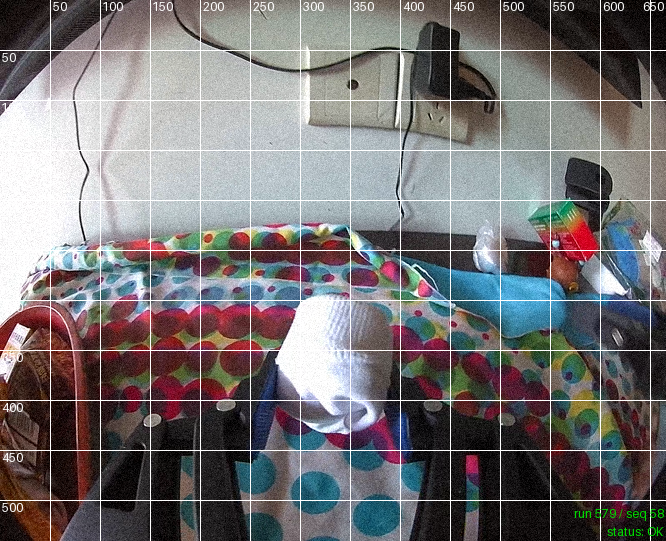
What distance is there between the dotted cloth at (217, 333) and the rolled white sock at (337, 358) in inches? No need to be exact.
5 inches

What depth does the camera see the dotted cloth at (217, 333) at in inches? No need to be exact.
7 inches

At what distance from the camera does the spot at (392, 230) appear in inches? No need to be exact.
11 inches

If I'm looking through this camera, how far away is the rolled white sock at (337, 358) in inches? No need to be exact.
3 inches

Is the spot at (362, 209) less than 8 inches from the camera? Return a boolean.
false

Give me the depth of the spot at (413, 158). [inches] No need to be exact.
9 inches

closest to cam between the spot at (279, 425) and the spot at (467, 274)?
the spot at (279, 425)

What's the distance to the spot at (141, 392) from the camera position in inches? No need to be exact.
5 inches

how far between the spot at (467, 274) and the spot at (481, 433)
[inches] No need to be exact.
7 inches

